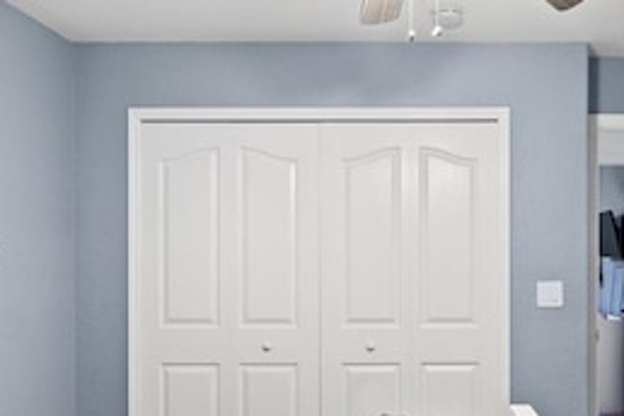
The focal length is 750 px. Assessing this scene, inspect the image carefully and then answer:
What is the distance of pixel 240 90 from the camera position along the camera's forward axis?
13.2 ft

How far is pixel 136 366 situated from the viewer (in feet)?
13.1

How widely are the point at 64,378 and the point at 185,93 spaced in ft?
5.11

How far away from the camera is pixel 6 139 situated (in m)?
3.55

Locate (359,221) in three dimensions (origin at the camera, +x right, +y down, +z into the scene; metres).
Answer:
(0.26, 0.08, 3.84)

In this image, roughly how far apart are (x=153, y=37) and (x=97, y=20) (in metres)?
0.31

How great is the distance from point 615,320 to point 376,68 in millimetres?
3981

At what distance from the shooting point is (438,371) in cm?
370

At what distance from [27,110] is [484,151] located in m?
2.14

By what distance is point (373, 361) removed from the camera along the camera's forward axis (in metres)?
3.76

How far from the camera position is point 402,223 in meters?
3.79

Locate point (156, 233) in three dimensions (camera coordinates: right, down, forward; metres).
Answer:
(-0.76, 0.15, 4.05)

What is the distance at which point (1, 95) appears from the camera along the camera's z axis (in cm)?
355

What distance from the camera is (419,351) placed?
12.2 ft

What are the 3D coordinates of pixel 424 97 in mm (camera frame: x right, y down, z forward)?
(591, -553, 3830)

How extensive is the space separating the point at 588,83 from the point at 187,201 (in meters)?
2.20

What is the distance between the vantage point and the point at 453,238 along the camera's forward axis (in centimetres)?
375

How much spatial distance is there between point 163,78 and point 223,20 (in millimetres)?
583
